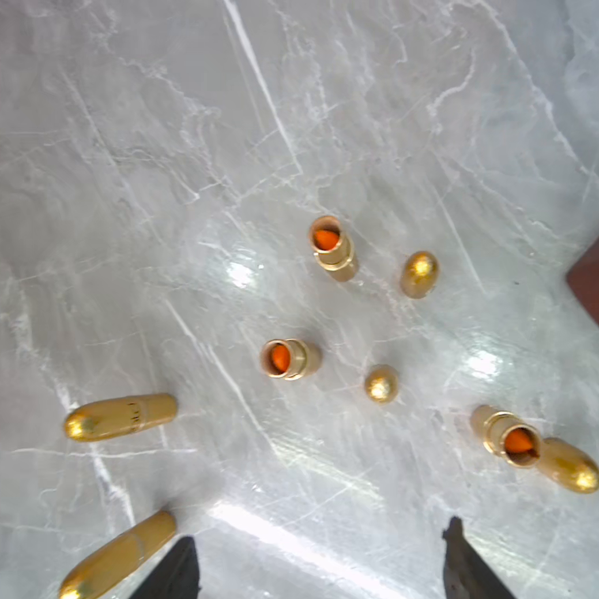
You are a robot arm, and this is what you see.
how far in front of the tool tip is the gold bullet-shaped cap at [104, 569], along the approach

57 millimeters.

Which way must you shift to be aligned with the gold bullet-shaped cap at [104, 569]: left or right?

Left.

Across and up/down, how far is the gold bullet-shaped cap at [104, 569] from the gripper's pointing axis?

105 millimeters left, 88 millimeters down.

